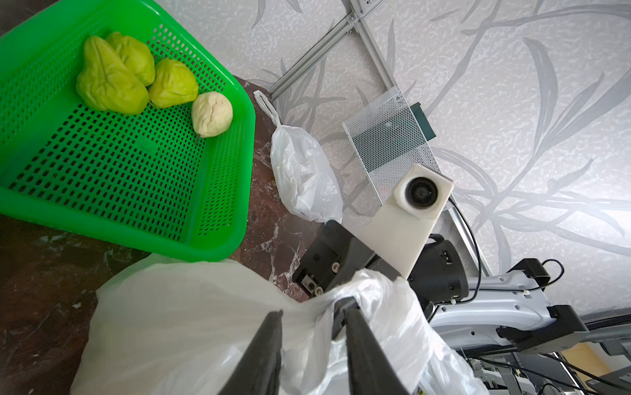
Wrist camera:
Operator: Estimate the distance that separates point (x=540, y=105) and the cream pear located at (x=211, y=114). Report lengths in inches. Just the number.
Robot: 31.7
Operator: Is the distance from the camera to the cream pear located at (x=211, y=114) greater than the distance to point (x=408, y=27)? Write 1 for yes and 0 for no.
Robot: 0
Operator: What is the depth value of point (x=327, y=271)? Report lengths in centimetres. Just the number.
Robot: 18.1
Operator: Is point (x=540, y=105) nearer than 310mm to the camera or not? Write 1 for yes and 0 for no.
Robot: 0
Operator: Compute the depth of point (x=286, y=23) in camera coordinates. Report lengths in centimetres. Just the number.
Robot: 63.0
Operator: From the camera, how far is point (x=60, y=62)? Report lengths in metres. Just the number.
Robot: 0.261
